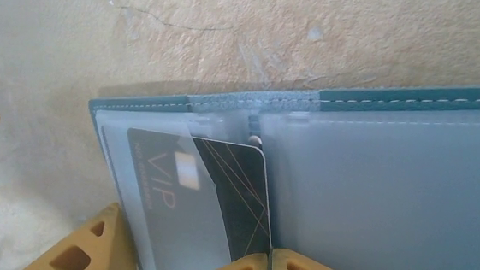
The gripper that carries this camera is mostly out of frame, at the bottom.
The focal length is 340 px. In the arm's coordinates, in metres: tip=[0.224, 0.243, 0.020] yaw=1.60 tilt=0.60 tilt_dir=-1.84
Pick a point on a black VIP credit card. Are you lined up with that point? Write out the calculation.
Black VIP credit card: at (241, 191)
Going straight down, the gripper lands at: (282, 257)
Offset right in the picture ≈ -0.011 m
Offset up in the picture ≈ 0.019 m
Picture right, in the arm's axes = (cos(yaw), sin(yaw)) = (cos(1.60), sin(1.60)) = (-0.029, 1.000)
Picture up, in the arm's axes = (-sin(yaw), cos(yaw)) = (-1.000, -0.029)
Move = offset right × picture right + offset up × picture up = -0.011 × (-0.029, 1.000) + 0.019 × (-1.000, -0.029) = (-0.019, -0.012) m
Target = tip + move = (0.224, 0.243) + (-0.019, -0.012) = (0.205, 0.231) m
Length of the move = √((-0.019)² + (-0.012)²) = 0.022 m
Lined up (within 0.02 m)? 0.022 ≥ 0.02, so no
